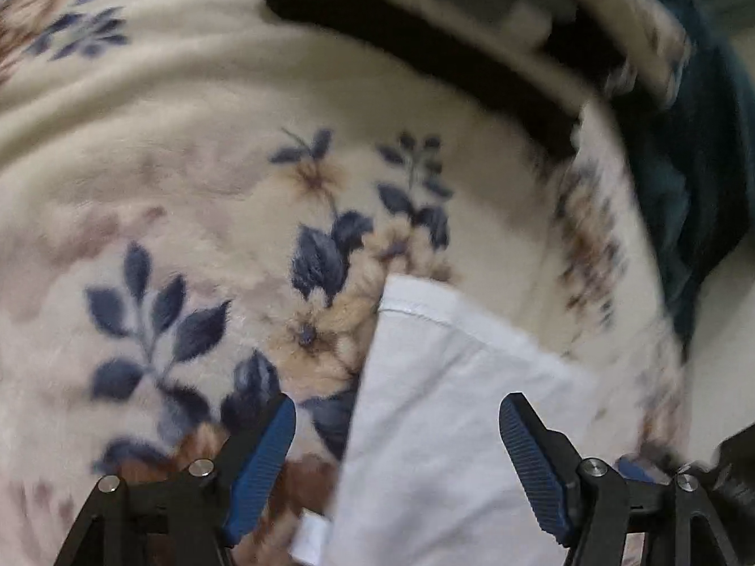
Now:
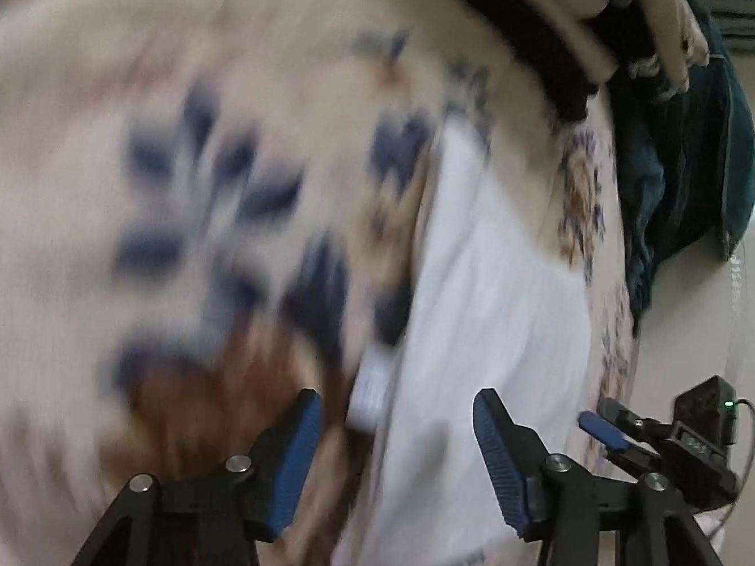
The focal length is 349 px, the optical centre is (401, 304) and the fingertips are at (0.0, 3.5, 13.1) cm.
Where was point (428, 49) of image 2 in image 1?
[358, 140]
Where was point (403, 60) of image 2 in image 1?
[328, 162]
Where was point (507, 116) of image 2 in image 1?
[471, 180]
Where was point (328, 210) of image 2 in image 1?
[256, 332]
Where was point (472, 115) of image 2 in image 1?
[418, 196]
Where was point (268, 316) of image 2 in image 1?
[210, 421]
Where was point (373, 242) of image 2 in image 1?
[304, 355]
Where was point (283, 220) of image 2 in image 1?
[214, 347]
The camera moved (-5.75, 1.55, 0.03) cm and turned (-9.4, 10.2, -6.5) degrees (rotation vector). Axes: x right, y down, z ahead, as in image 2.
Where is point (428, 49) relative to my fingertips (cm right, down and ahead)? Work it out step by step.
In image 1: (358, 140)
Lens distortion: too large to triangulate
Estimated depth ≈ 15.8 cm
Right of the camera ≈ 1.5 cm
Down from the camera ≈ -14.4 cm
From the fingertips = (right, down, depth) − fingertips = (1.5, -14.4, 15.8) − (0.0, 3.5, 13.1) = (1.5, -17.9, 2.7) cm
Would closing now pinch that exact spot? no
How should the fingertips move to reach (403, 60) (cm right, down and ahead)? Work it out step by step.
In image 1: (328, 162)
Lens distortion: significant, but it mostly cancels in the depth
Without the rotation = (328, 162) rotated by (9.4, -10.2, 6.5) degrees = (273, 67)
Disparity in x = 273 − 403 = -130 px
Pixels from centre = 273 − 401 = -128 px
Depth = (focal length × move right − pixels from centre × move ahead) / disparity = (349 × (-5.75) − (-128) × 0.03) / (-130) = (-2006.75 − (-3.84)) / (-130) = -2002.91 / (-130) = 15.4 cm
Right of the camera ≈ 0.1 cm
Down from the camera ≈ -13.0 cm
From the fingertips = (right, down, depth) − fingertips = (0.1, -13.0, 15.4) − (0.0, 3.5, 13.1) = (0.1, -16.5, 2.3) cm
Would closing now pinch that exact spot? no
